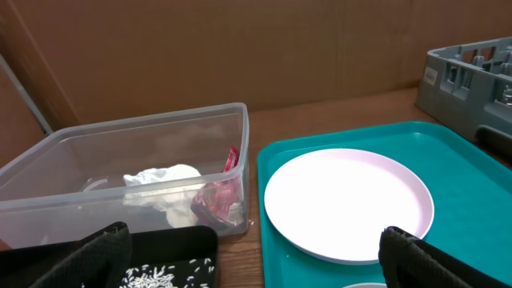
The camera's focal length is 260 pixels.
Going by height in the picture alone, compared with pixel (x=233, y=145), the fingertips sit lower.
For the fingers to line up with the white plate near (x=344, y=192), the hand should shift 4 inches right.
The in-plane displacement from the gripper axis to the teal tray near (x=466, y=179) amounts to 10 inches right and 4 inches down.
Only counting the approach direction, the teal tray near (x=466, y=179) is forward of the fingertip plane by 8 inches.
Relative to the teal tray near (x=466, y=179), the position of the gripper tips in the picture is lower.
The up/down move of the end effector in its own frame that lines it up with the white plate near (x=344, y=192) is 5 inches down.
